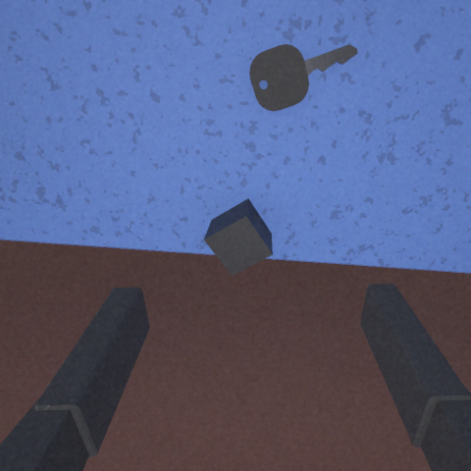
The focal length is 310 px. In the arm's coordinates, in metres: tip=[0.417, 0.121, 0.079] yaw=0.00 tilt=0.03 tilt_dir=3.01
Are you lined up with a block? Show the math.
Block: at (239, 237)
Spot straight below the gripper: (258, 234)
Gap right in the image ~ -0.010 m
Gap up in the image ~ -0.002 m
Image right, in the arm's axes = (cos(yaw), sin(yaw)) = (cos(0.00), sin(0.00)) = (1.000, 0.000)
Image up, in the arm's axes = (-sin(yaw), cos(yaw)) = (0.000, 1.000)
Move = gap right * image right + gap up * image up = -0.010 * (1.000, 0.000) + (-0.002) * (0.000, 1.000) = (-0.010, -0.002) m
Target = tip + move = (0.417, 0.121) + (-0.010, -0.002) = (0.407, 0.119) m
Length of the move = sqrt((-0.010)**2 + (-0.002)**2) = 0.010 m
Lined up (within 0.02 m)? 0.010 < 0.02, so yes
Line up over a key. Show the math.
Key: at (289, 74)
Spot straight below the gripper: (258, 234)
Gap right in the image ~ 0.015 m
Gap up in the image ~ 0.073 m
Image right, in the arm's axes = (cos(yaw), sin(yaw)) = (cos(0.00), sin(0.00)) = (1.000, 0.000)
Image up, in the arm's axes = (-sin(yaw), cos(yaw)) = (0.000, 1.000)
Move = gap right * image right + gap up * image up = 0.015 * (1.000, 0.000) + 0.073 * (0.000, 1.000) = (0.015, 0.073) m
Target = tip + move = (0.417, 0.121) + (0.015, 0.073) = (0.432, 0.194) m
Length of the move = sqrt(0.015**2 + 0.073**2) = 0.075 m
Lined up already (within 0.02 m)? 0.075 >= 0.02, so no
